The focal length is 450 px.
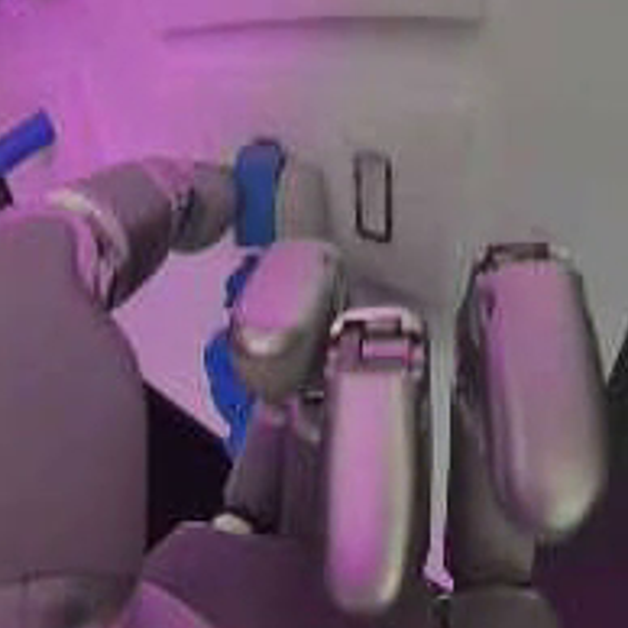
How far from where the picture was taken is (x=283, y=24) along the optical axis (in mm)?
119

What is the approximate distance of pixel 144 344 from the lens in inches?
12.34

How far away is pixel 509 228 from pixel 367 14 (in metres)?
0.058

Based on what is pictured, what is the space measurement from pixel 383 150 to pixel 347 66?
21mm

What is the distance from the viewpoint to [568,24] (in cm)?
8.4

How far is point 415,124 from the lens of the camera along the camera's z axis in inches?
4.45

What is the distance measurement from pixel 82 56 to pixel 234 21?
107 millimetres

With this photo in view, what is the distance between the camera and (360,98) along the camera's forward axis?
118 millimetres

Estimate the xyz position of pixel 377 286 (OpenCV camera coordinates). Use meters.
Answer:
(0.021, -0.007, 0.145)

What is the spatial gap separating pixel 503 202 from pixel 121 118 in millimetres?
162

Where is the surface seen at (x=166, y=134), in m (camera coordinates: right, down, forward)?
(-0.059, -0.060, 0.166)

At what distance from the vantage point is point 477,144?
4.31 inches

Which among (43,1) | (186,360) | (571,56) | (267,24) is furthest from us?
(186,360)

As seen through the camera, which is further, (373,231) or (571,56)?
(373,231)

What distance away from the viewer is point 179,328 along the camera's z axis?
264 mm

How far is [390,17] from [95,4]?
0.131 metres

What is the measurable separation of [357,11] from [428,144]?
3.3 cm

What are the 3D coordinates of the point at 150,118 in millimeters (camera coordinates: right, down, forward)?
(-67, -67, 168)

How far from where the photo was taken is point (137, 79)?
162 millimetres

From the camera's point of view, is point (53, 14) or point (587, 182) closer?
point (587, 182)

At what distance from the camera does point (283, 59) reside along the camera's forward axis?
12.4 cm

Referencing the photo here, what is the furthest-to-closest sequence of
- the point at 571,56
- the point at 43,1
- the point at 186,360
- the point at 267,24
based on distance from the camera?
the point at 186,360
the point at 43,1
the point at 267,24
the point at 571,56

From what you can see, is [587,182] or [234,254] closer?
[587,182]
